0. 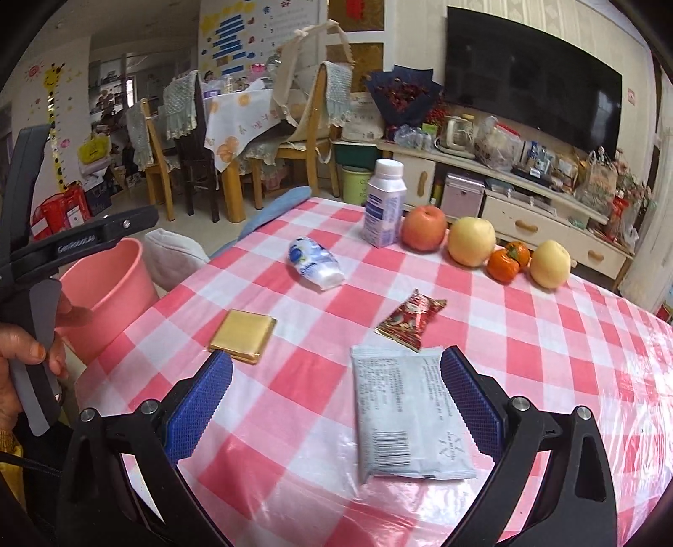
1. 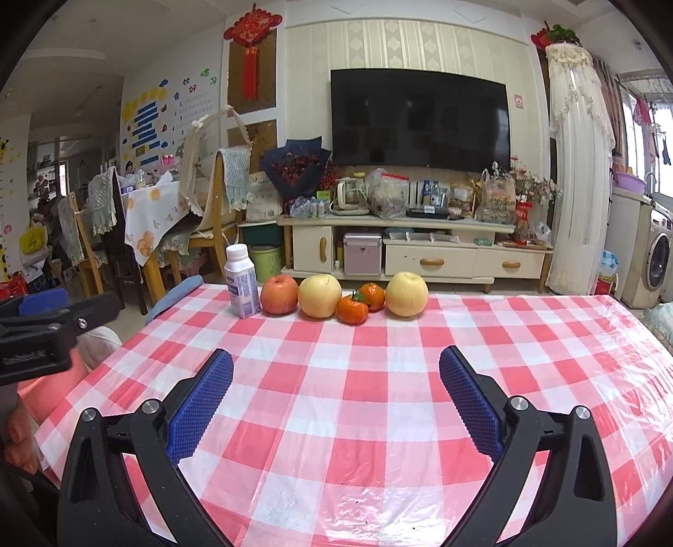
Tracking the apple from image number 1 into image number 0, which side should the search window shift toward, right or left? Right.
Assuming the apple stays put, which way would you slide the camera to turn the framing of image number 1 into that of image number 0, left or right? Left.
